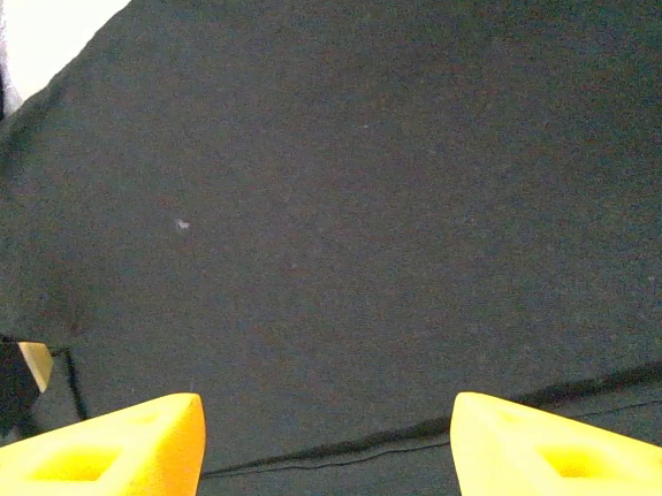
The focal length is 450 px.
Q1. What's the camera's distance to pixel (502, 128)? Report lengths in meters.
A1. About 0.16m

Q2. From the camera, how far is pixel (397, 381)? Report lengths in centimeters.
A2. About 20cm

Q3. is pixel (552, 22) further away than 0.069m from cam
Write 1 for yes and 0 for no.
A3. 1

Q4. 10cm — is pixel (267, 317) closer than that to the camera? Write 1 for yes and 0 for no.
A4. 0

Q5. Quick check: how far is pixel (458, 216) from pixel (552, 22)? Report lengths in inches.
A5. About 3in

